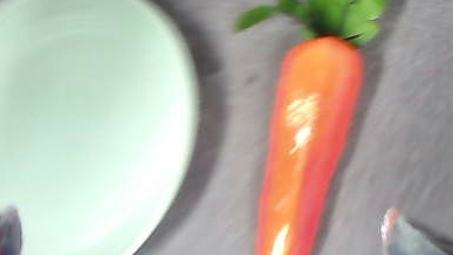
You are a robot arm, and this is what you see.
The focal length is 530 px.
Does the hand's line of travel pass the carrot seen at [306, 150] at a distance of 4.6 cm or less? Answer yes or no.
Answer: No.
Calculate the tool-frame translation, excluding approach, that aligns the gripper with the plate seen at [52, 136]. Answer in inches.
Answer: 4.0 to the left, 2.4 down
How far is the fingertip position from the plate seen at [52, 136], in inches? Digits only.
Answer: 9.2
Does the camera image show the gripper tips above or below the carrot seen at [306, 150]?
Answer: Below.
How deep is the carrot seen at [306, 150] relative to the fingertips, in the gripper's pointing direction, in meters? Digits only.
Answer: 0.118
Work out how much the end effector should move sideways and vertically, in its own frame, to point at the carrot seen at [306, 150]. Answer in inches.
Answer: 1.9 to the right, 1.3 down
